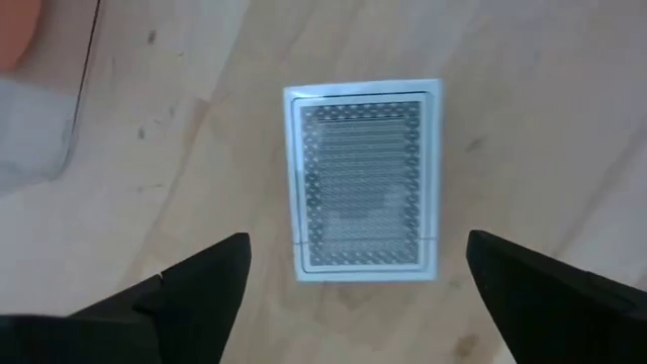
Q1. To point the jaws dead-on at the white card pack seen at (364, 182), how much should they move horizontally and vertically in the gripper's own frame?
A1. Right: 7mm; up: 6mm

Q2. How far should the end effector advance along its axis to be level with the white card pack seen at (364, 182)?
a) 20mm
b) 44mm
A2. b) 44mm

